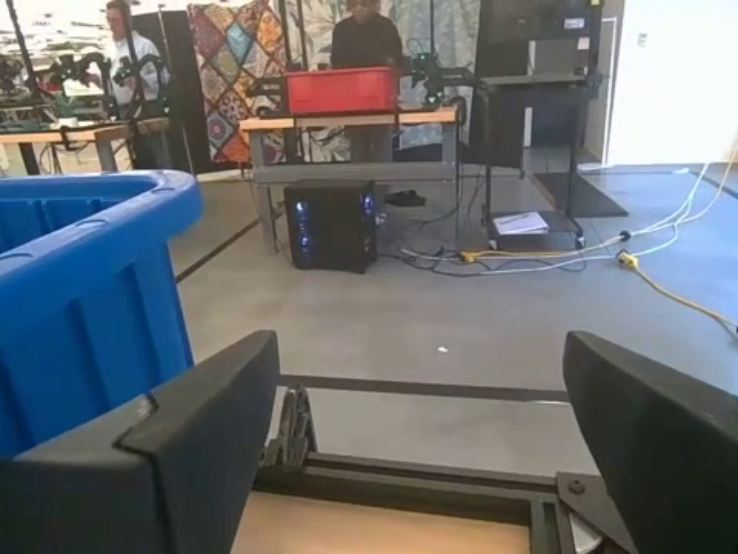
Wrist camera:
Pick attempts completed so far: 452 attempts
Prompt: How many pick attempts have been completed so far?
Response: 452 attempts

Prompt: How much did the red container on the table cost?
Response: Can't tell from the photo

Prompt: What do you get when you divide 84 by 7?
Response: Dividing 84 by 7 gives 12.

Prompt: The person located at column 368, row 31 — depth? Round it.
Response: About 2.7 m.

Prompt: Work out how far the person located at column 368, row 31 is from pixel column 637, row 345. Round it.
Response: About 2.1 m.

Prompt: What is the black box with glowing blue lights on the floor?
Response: A desktop computer tower

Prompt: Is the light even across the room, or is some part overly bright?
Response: Overly bright at the upper right

Prompt: 3 m: is pixel column 637, row 345 farther than that from the camera?
Response: No.

